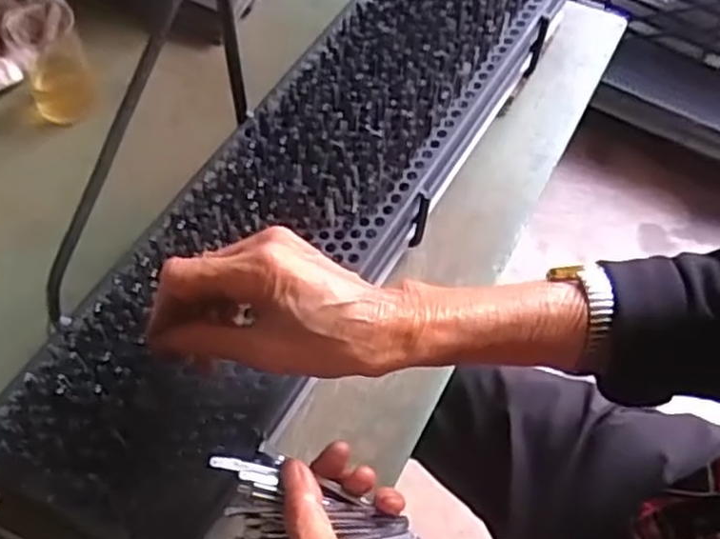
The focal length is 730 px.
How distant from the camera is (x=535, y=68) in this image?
67.9cm

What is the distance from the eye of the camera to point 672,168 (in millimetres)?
1389

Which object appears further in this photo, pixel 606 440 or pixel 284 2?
pixel 284 2

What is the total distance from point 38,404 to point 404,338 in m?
0.212

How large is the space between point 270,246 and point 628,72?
4.178ft

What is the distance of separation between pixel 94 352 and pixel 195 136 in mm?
275

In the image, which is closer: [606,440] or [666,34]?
[606,440]

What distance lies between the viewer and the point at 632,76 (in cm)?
144.2

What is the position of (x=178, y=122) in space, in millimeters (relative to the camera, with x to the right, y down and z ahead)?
(-161, -128, 657)

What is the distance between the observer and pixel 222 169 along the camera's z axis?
0.508 m

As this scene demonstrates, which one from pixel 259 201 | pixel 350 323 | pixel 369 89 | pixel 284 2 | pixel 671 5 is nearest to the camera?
pixel 350 323

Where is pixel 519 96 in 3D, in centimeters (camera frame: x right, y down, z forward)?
(13.8, -14.7, 66.0)

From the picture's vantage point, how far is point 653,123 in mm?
1416

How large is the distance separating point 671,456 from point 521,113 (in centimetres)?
31.6

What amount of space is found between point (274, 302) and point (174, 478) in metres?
0.131

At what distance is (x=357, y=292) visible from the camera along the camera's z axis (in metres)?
0.366

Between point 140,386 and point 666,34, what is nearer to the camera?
point 140,386

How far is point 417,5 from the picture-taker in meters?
0.590

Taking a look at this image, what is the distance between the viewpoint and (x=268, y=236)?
1.187 ft

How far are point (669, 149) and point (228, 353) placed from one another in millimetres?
1238

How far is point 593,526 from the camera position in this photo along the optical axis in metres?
0.504

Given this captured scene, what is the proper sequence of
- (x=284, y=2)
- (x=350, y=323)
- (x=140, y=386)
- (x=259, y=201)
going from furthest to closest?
(x=284, y=2)
(x=259, y=201)
(x=140, y=386)
(x=350, y=323)

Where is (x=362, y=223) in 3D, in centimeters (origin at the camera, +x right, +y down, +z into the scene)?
(0.1, -2.9, 49.5)
